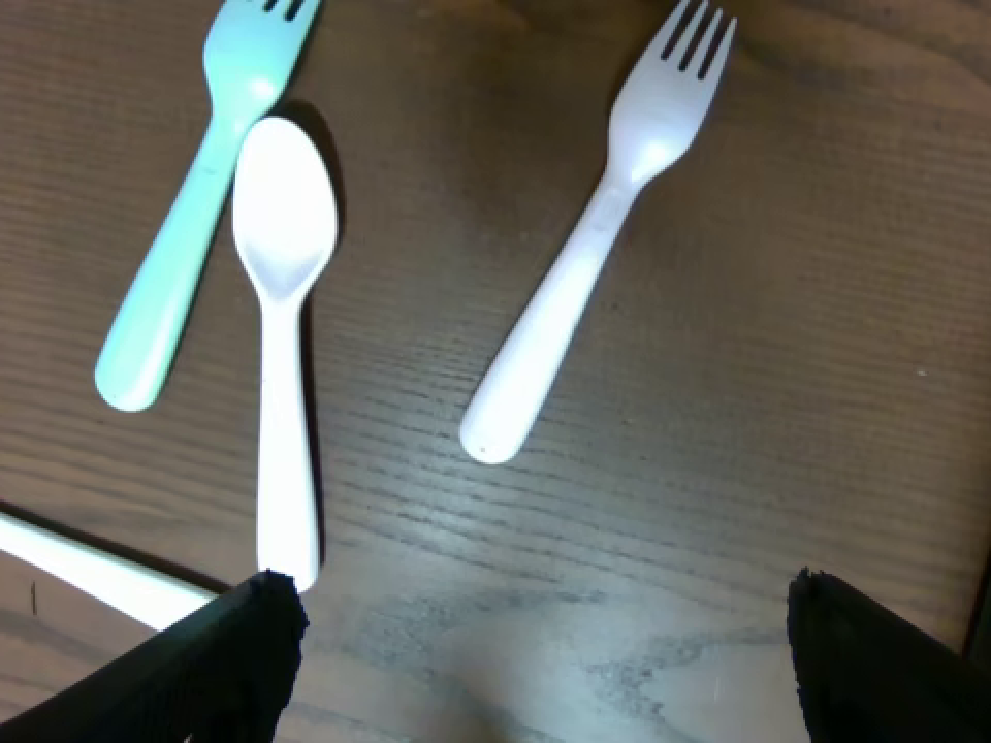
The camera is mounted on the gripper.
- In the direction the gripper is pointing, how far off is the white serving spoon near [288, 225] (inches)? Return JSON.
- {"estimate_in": 5.3}
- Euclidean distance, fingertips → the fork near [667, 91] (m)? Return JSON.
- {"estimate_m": 0.158}
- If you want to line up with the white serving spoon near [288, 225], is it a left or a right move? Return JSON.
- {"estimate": "left"}
